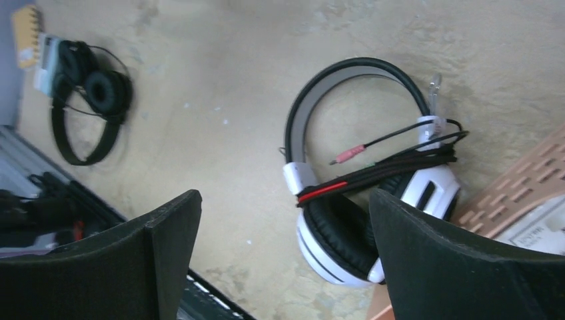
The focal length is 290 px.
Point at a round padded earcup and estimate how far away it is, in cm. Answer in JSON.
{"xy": [336, 219], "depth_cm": 25.2}
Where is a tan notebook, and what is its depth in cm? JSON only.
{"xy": [26, 16], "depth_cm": 53.1}
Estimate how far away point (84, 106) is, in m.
0.50
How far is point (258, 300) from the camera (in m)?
0.40
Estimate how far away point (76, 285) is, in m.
0.06
